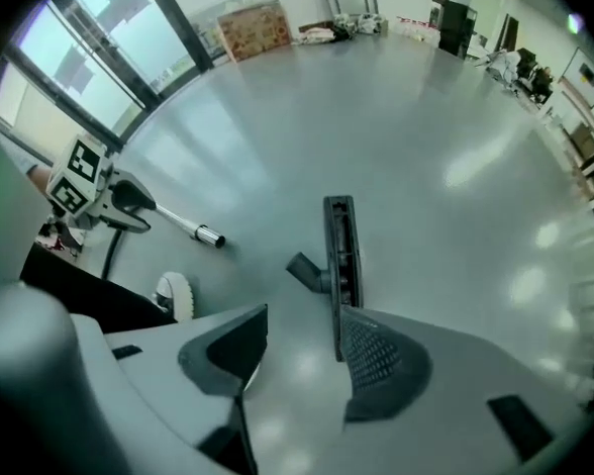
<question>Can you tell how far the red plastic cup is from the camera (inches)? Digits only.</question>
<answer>Not in the image</answer>
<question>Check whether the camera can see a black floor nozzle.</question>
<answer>Yes</answer>
